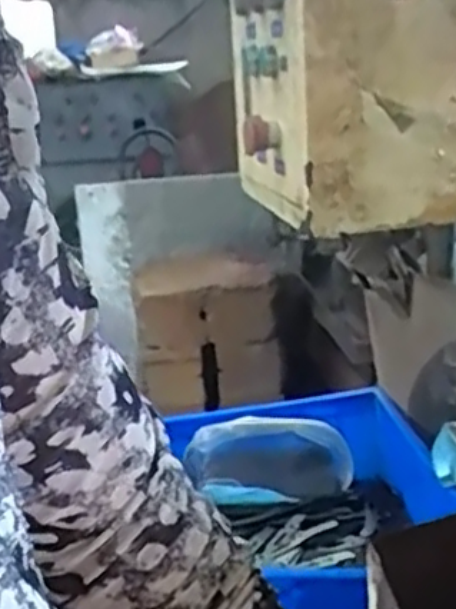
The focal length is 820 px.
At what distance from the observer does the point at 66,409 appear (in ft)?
0.79

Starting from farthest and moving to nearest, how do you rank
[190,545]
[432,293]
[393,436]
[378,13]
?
1. [393,436]
2. [432,293]
3. [378,13]
4. [190,545]

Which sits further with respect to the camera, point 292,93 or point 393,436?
point 393,436

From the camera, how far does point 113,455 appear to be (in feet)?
0.84

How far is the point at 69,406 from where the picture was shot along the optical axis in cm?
24.0

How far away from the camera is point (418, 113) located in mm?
756

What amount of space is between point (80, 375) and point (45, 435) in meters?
0.02

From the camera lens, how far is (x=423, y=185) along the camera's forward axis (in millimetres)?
768

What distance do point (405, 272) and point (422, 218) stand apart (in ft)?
0.51

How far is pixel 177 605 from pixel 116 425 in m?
0.07

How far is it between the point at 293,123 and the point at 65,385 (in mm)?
577

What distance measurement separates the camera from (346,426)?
3.651 feet

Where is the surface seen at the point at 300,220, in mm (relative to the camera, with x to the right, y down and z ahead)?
(70, -80, 791)

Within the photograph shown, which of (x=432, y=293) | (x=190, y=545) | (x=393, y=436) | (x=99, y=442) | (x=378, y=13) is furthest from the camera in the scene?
(x=393, y=436)

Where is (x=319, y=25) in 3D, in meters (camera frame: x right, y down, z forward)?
(0.078, -0.237, 0.705)

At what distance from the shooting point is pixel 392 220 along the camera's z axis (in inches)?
30.29

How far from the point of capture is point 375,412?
3.472 feet

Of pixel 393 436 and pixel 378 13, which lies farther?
pixel 393 436

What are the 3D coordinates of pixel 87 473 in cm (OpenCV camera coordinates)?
(-4.2, 5.1, 24.8)

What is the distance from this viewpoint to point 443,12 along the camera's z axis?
2.337 feet

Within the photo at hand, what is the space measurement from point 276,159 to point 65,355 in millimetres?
637

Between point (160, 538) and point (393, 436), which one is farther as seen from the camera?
point (393, 436)

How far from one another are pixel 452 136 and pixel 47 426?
0.63 metres
